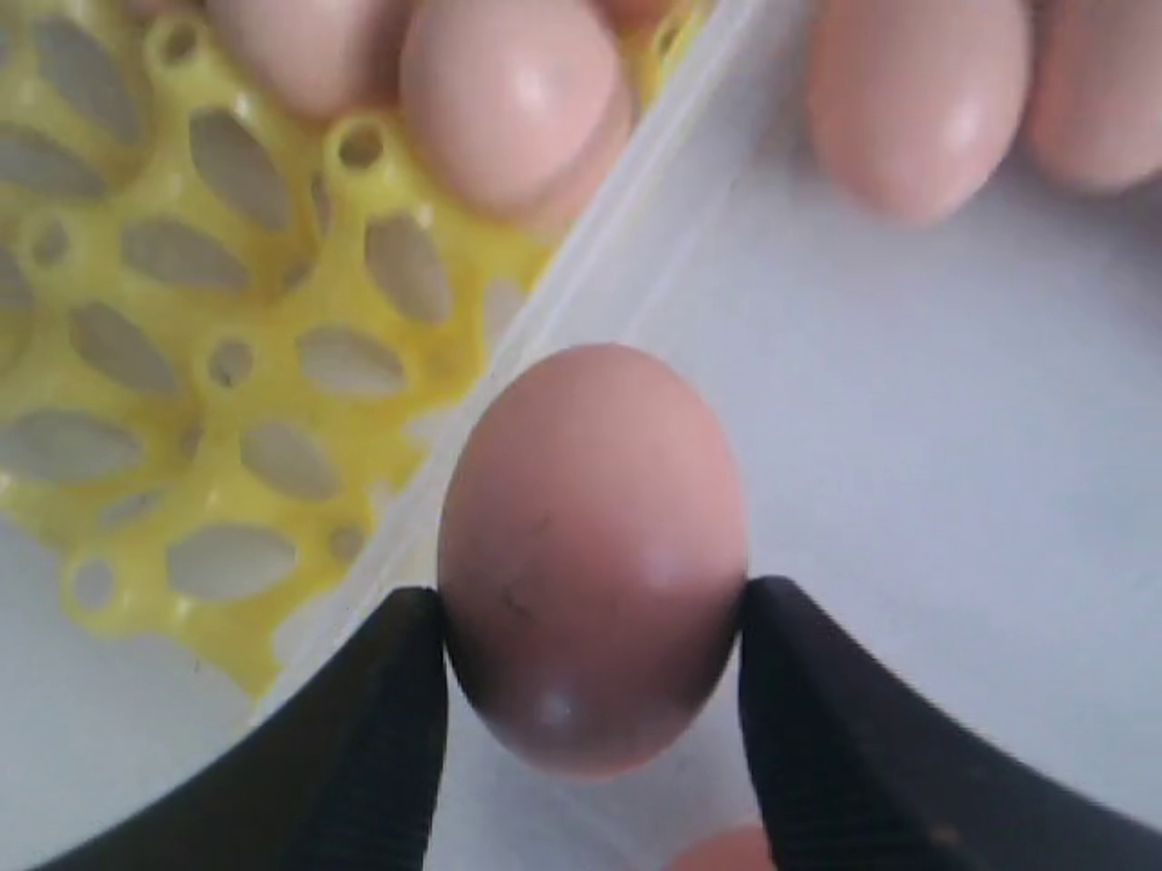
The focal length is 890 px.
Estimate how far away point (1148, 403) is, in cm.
20.3
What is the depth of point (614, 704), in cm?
8.8
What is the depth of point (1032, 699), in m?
0.193
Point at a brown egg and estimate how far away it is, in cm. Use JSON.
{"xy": [521, 126], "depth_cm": 16.2}
